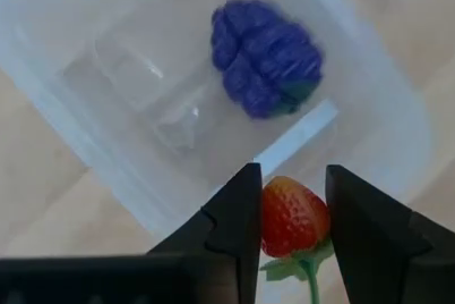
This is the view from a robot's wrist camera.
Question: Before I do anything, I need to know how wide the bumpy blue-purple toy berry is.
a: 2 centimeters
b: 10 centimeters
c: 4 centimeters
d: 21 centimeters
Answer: c

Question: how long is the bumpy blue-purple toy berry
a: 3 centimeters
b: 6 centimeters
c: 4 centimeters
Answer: b

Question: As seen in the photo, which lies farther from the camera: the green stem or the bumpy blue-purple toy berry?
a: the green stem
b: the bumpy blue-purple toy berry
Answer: b

